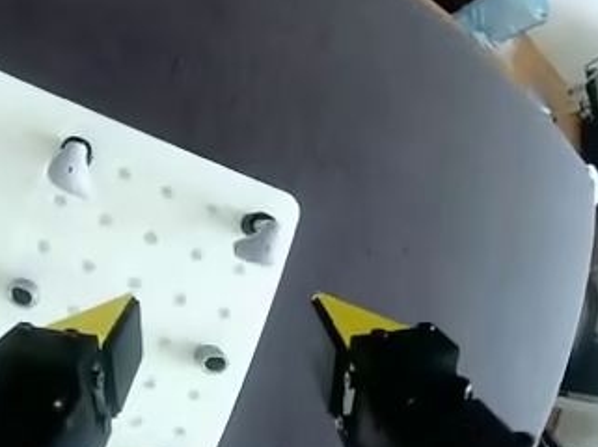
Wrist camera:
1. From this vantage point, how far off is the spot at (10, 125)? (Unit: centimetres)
Depth: 12.3 cm.
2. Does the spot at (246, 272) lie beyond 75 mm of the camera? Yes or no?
yes
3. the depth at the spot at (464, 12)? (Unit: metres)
1.357 m from the camera.
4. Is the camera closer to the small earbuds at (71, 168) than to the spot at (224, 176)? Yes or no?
yes
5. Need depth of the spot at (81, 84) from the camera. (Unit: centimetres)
The camera is 14.2 cm from the spot at (81, 84).
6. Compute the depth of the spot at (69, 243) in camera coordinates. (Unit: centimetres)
Around 13.5 cm.
